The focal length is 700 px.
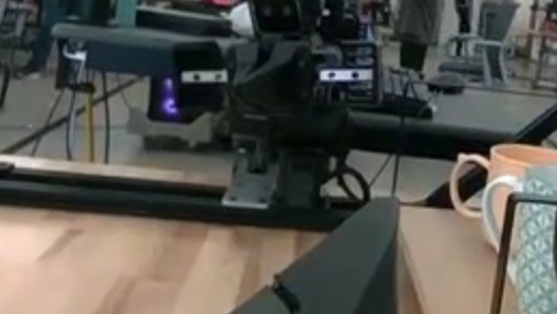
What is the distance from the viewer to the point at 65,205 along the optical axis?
0.62 m

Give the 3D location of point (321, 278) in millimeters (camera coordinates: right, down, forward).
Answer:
(5, 13, 78)

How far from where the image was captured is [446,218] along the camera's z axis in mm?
638

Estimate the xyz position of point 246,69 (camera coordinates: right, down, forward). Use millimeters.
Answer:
(-27, -82, 663)

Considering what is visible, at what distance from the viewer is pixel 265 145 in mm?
714

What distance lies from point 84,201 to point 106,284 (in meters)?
0.14

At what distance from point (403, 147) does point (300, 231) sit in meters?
0.24

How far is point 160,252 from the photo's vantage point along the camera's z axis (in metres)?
0.55

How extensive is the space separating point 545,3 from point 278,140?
398.1 centimetres

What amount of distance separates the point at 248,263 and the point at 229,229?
0.231 feet

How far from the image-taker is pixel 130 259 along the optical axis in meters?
0.53

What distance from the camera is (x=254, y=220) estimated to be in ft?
2.03

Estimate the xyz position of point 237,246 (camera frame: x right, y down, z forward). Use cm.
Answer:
(-2.8, 6.8, 55.8)

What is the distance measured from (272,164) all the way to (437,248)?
21.5 centimetres

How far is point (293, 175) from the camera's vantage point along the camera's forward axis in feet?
2.28

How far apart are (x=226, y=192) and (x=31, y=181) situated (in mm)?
169

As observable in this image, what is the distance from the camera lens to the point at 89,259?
529mm

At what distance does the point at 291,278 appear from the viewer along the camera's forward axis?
0.08m
